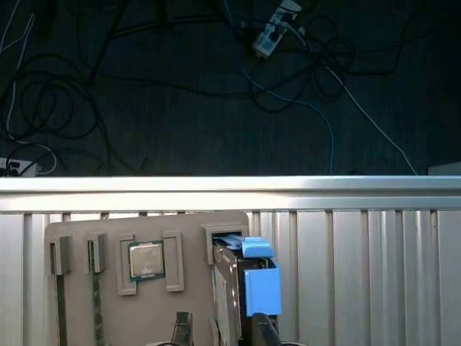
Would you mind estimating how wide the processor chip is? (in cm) Side to side, the width of the processor chip is about 3.2 cm.
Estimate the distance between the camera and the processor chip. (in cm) Seen from the camera, the processor chip lies at a depth of 32.1 cm.
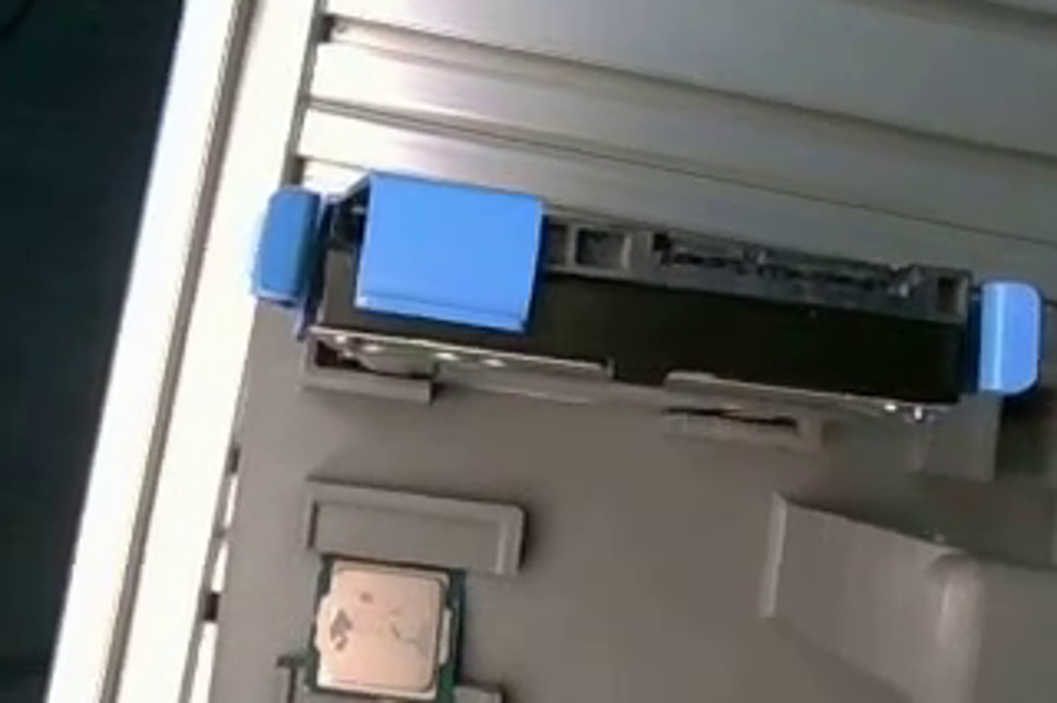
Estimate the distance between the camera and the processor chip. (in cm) Seen from the camera, the processor chip lies at a depth of 33.3 cm.
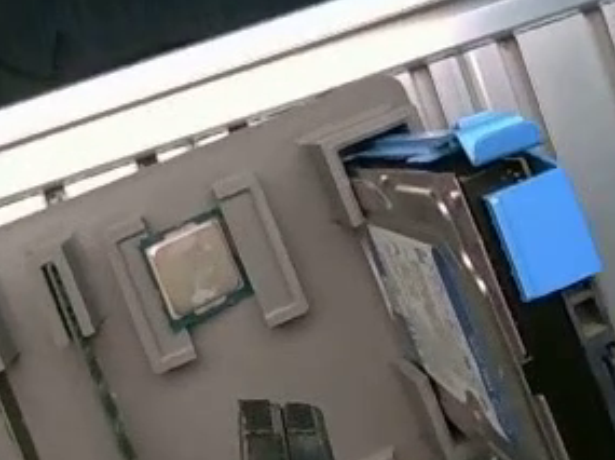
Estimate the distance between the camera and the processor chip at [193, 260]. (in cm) Seen from the camera, the processor chip at [193, 260] lies at a depth of 33.3 cm.
